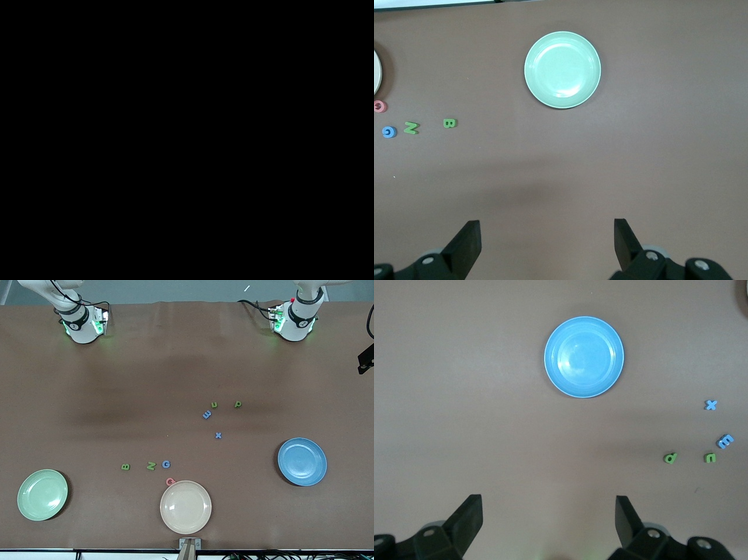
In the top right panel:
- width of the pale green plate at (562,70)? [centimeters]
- I'd estimate 20 centimeters.
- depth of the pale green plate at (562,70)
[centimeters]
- Looks like 60 centimeters.
